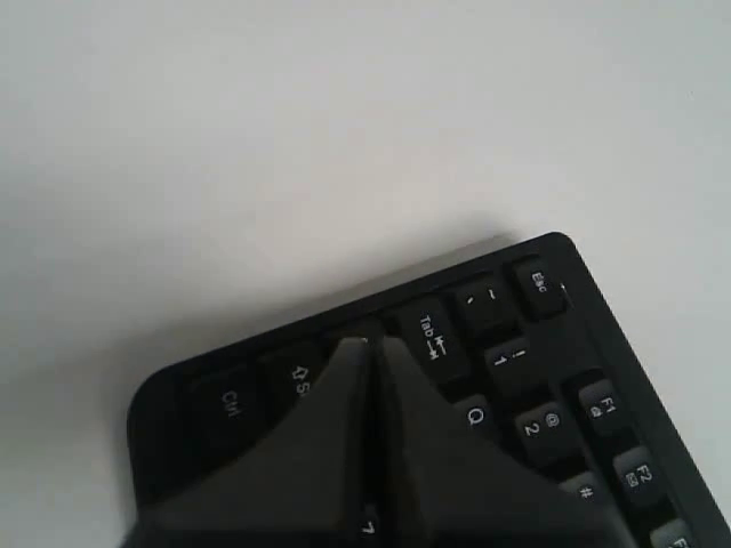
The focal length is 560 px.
Distance from the fingertips to the keyboard at (503, 365): 53mm.
